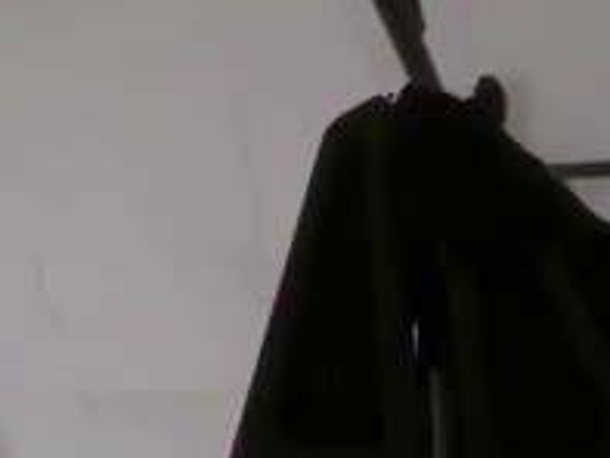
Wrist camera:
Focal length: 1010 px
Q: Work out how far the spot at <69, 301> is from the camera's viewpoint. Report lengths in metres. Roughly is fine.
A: 1.34 metres
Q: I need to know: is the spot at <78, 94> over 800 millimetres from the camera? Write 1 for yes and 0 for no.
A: 1
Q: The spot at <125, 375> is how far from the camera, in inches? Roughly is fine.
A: 50 inches
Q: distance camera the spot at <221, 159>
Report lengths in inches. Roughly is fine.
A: 53 inches
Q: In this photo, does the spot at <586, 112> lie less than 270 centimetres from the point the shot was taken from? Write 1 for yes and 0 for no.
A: 1
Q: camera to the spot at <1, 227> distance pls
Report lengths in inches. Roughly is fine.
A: 56 inches
